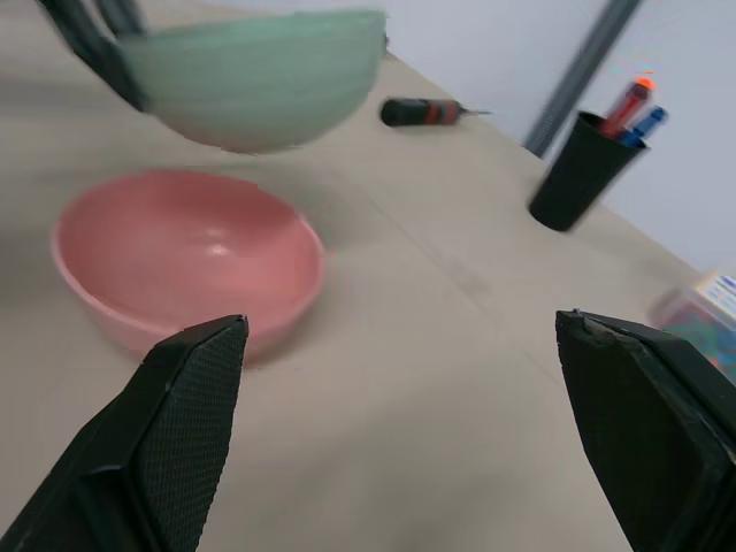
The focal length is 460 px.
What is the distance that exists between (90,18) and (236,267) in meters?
0.154

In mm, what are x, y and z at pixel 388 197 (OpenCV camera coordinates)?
(26, -78, 452)

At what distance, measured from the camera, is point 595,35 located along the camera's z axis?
849 mm

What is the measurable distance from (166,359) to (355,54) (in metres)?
0.196

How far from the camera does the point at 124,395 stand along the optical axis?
0.215ft

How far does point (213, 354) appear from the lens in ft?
0.266

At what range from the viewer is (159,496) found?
0.061m

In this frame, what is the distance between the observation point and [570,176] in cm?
46.5

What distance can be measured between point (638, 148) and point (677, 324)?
0.169 metres

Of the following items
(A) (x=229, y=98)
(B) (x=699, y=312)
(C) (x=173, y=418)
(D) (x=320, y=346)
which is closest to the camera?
(C) (x=173, y=418)

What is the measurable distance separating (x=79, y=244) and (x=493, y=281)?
1.030ft

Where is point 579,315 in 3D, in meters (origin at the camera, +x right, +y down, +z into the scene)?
(0.046, 0.008, 0.095)

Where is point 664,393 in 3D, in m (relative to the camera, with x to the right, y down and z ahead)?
(0.043, 0.017, 0.063)

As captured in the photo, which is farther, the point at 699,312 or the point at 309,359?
the point at 699,312

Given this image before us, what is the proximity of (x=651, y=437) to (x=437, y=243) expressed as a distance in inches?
14.11

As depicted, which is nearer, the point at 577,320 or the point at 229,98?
the point at 577,320

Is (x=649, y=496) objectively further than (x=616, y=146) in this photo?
No

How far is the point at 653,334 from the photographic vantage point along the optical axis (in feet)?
0.251

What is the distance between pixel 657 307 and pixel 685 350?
0.472 m

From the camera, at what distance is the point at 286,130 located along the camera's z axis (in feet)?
0.768

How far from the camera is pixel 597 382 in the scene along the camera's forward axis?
81 mm

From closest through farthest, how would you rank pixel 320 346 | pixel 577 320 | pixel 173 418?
pixel 173 418 → pixel 577 320 → pixel 320 346

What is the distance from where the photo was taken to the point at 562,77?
89.2 cm
